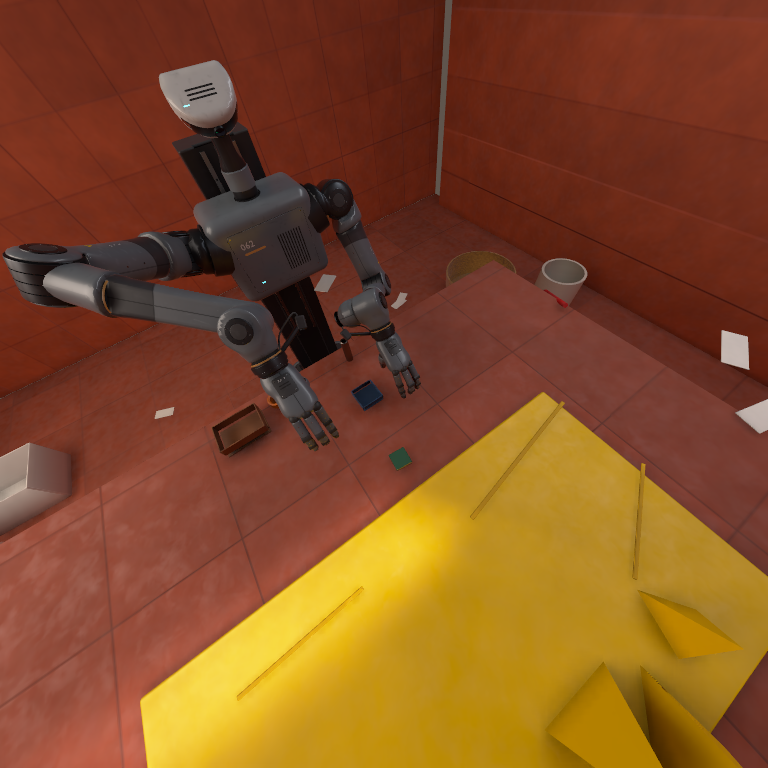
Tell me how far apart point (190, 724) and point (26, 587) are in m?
0.54

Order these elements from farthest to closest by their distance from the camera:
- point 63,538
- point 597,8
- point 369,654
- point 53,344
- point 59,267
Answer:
1. point 53,344
2. point 597,8
3. point 63,538
4. point 369,654
5. point 59,267

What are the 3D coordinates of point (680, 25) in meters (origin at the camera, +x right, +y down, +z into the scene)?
(1.235, -1.494, 1.153)

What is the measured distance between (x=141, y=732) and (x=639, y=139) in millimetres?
2744

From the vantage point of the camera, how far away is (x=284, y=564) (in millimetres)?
626

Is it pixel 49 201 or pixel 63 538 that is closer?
pixel 63 538

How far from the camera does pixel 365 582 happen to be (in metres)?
0.58

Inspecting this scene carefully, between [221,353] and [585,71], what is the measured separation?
2733 millimetres

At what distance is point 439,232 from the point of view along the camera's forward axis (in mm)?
2570

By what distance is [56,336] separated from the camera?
6.458 feet

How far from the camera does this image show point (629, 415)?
2.379ft

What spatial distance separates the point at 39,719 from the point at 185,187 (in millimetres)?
2415

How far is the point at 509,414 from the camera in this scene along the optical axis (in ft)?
2.49

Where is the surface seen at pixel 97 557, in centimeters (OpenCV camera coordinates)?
(-69.7, 42.2, 67.3)

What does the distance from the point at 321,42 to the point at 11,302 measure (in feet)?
8.28

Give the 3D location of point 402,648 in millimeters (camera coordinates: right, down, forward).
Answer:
(35, 498, 521)

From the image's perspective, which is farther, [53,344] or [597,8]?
[53,344]

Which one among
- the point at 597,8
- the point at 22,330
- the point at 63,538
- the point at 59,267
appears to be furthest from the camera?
the point at 22,330

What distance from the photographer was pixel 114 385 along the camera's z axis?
1987 mm

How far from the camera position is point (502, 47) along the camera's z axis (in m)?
1.70

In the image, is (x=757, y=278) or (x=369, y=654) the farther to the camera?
(x=757, y=278)

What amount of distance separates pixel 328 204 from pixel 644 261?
1960 mm

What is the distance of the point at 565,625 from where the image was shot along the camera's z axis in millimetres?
515
